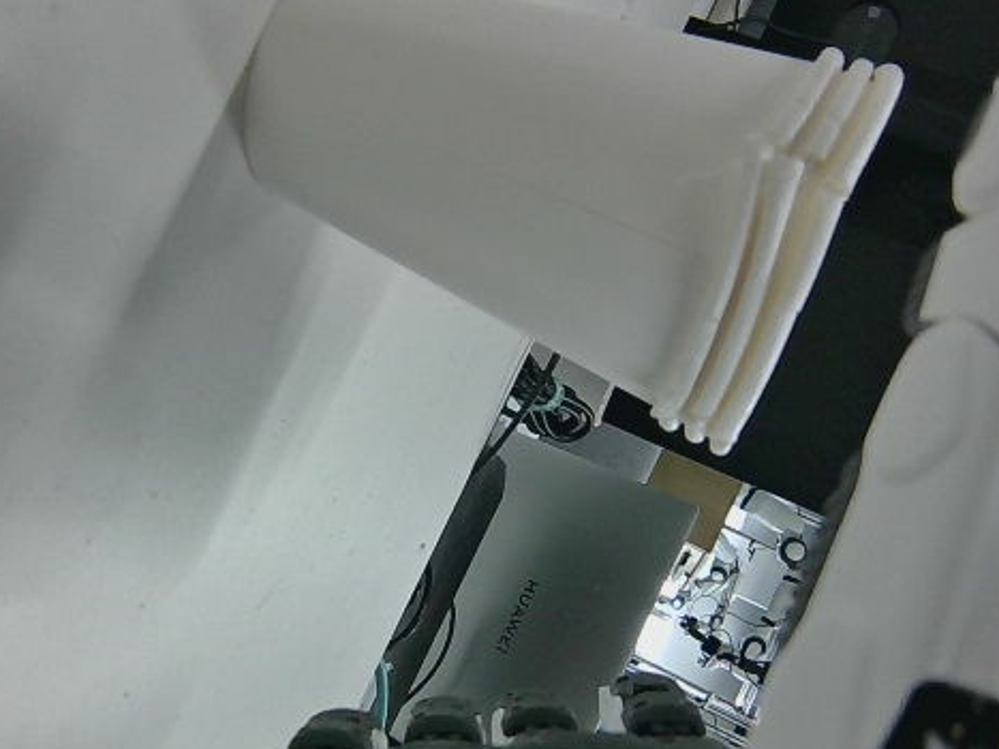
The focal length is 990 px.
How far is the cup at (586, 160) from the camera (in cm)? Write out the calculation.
Actual size ≈ 11.8 cm
Edges: (271, 16), (818, 266)
Size in the image = √((818 - 271)² + (266 - 16)²) = 601 px
Distance from the camera = focal length · actual size / size in the image = 990 · 11.8 / 601 = 19.4 cm
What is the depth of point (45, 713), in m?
0.239
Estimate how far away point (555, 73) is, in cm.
17.9
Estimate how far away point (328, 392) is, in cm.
31.5
